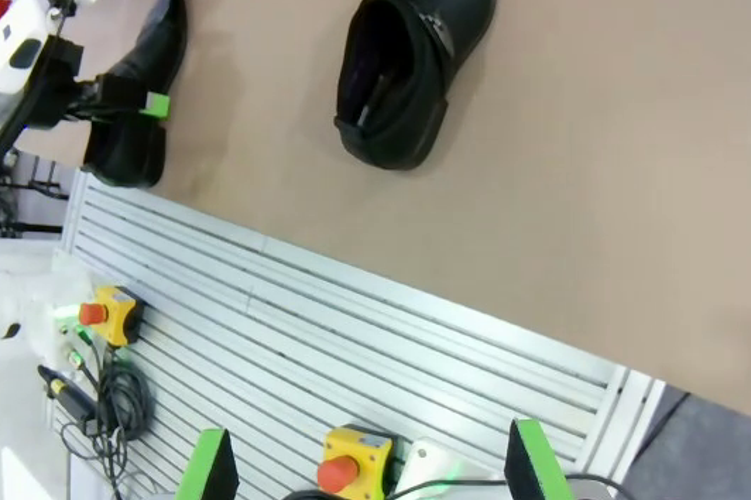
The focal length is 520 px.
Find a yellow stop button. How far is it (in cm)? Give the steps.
Location: (346, 465)
Endpoints: (323, 458), (384, 472)
Span in pixels = √((384 - 323)² + (472 - 458)²) = 63 px
Real span ≈ 7.1 cm
Depth = focal length · real span / span in pixels = 520 · 7.1 / 63 = 58.6 cm
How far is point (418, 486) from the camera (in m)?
0.577
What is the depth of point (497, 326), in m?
0.556
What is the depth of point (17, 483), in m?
0.906
